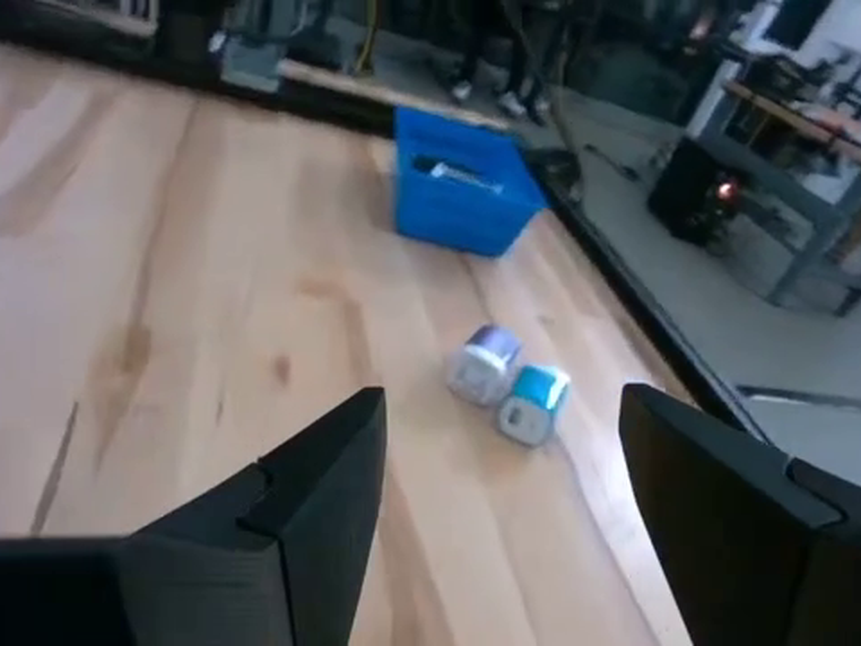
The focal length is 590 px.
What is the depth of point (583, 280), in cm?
50.4
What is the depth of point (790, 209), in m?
3.25
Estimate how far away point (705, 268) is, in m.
3.14
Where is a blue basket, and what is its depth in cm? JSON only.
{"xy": [461, 216], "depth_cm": 44.7}
